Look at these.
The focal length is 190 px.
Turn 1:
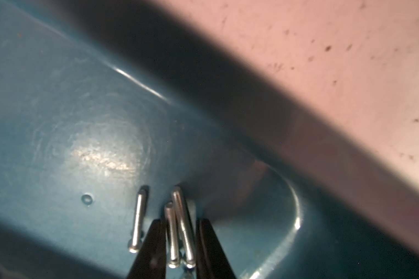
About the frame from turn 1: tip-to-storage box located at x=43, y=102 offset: Left by 6.5cm, up by 5.9cm and forward by 1.5cm.
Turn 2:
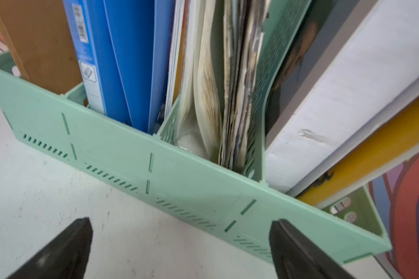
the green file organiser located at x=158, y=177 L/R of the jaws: Left.
